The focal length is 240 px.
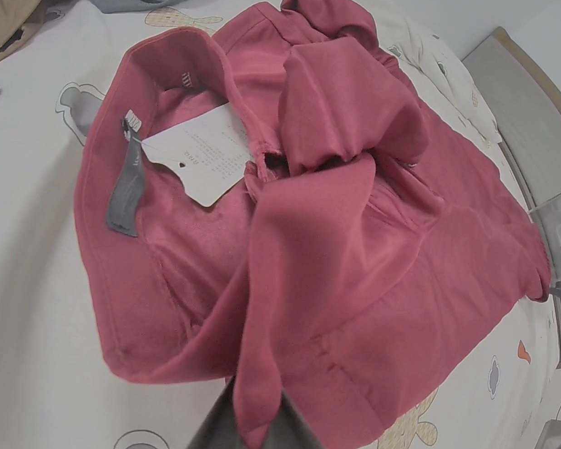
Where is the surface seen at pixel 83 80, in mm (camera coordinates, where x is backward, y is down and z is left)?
(-98, -89, 110)

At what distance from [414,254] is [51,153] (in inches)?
8.34

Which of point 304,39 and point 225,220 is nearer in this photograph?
point 225,220

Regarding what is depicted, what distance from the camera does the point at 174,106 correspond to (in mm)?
122

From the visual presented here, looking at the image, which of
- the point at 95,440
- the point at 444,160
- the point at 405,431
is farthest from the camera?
the point at 444,160

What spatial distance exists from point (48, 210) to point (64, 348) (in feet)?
0.188

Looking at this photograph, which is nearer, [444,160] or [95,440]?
[95,440]

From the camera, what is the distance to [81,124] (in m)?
0.090

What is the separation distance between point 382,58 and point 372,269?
0.300 m

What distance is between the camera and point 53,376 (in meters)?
0.054

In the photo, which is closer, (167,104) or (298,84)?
(298,84)

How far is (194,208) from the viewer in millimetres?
102

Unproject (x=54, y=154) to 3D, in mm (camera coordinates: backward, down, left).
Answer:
(-76, -35, 99)

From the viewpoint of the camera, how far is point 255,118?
134mm

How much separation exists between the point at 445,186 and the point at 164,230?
0.280m

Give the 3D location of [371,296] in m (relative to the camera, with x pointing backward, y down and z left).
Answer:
(-0.118, 0.037, -0.048)

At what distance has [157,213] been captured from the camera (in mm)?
95

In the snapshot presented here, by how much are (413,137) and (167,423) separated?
18.5cm

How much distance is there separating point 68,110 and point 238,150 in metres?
0.092

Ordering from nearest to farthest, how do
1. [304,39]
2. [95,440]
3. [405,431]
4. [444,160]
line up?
[95,440], [405,431], [304,39], [444,160]

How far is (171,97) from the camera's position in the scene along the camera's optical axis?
0.123 meters

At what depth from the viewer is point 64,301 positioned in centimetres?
6.7

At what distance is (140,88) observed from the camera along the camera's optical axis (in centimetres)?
10.1
